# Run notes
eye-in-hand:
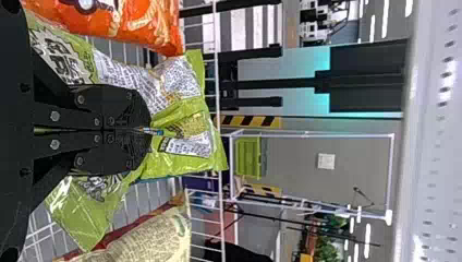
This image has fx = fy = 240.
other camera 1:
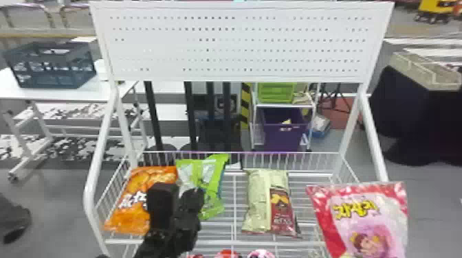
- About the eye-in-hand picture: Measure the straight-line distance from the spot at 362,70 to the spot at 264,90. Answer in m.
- Straight line: 1.00 m.
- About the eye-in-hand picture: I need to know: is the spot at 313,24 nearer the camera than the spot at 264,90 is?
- No
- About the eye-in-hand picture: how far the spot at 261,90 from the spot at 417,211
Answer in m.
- It comes to 1.84 m.
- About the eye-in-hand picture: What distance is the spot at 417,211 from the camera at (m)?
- 0.29 m, roughly.
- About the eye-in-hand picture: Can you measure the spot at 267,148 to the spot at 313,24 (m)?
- Somewhere around 8.19 m.
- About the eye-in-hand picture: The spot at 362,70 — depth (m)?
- Depth: 1.12 m.
